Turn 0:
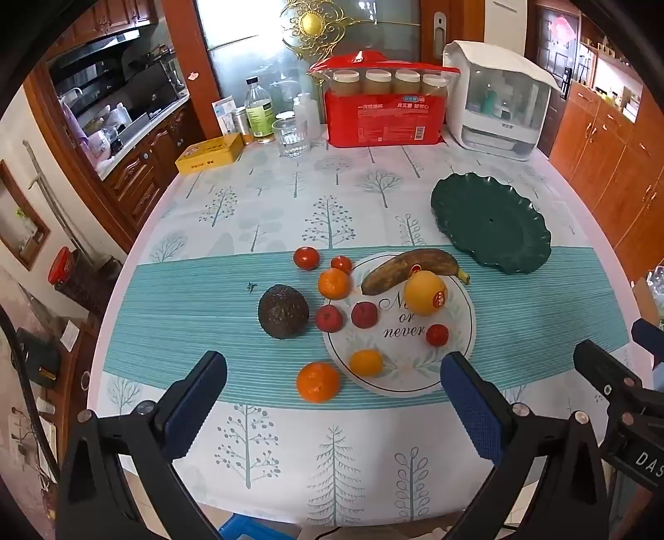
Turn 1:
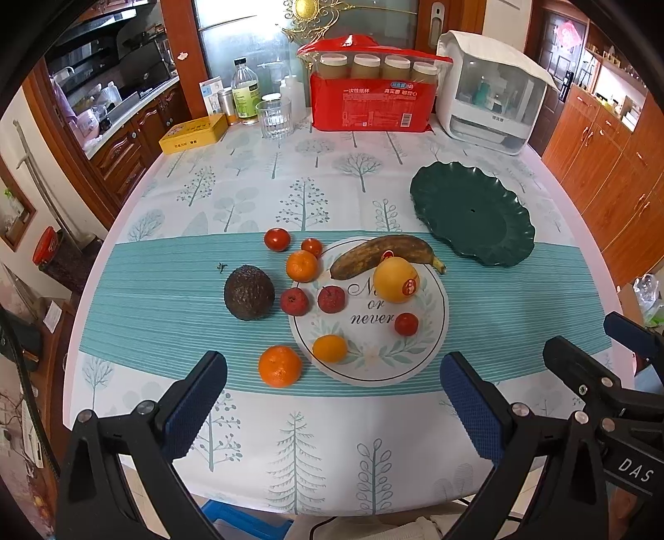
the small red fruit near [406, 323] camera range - 27.9 centimeters
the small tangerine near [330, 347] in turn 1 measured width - 3.9 centimeters
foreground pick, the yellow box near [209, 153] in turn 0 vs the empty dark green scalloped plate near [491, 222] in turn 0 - The empty dark green scalloped plate
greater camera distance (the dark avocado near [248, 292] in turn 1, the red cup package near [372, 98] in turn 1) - The red cup package
